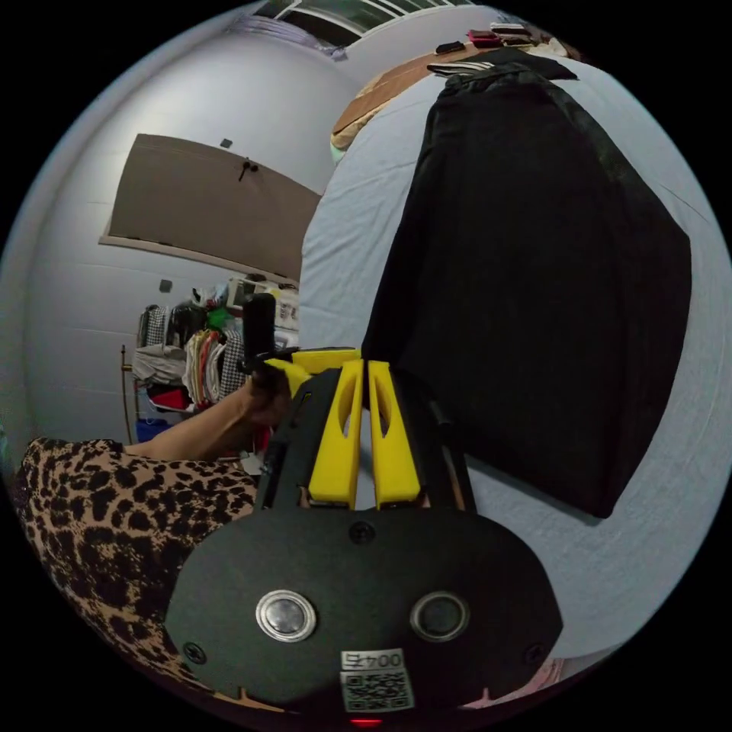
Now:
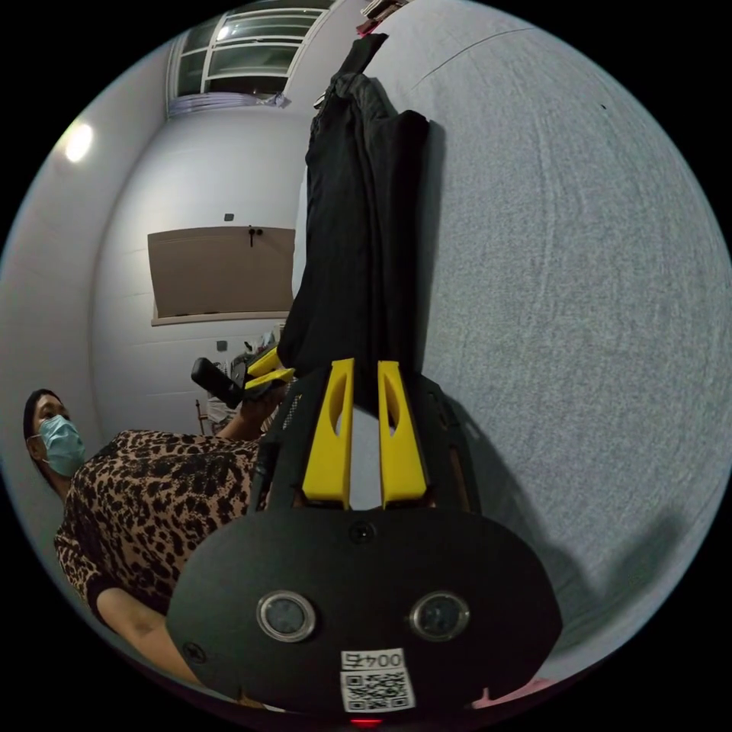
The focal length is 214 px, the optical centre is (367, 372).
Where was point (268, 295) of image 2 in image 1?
[235, 241]
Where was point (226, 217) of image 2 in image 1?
[224, 142]
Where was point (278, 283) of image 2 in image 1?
[252, 231]
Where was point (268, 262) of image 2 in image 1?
[250, 205]
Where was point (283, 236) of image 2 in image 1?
[276, 181]
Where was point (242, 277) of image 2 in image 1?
[214, 212]
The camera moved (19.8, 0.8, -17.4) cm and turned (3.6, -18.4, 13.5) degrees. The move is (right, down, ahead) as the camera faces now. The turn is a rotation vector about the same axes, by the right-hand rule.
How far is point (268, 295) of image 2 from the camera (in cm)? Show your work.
Match in image 1: (235, 241)
Lens distortion: too large to triangulate
Depth by eye ≈ 209.1 cm
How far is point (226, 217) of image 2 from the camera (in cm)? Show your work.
Match in image 1: (224, 142)
Lens distortion: too large to triangulate
Depth by eye ≈ 181.6 cm
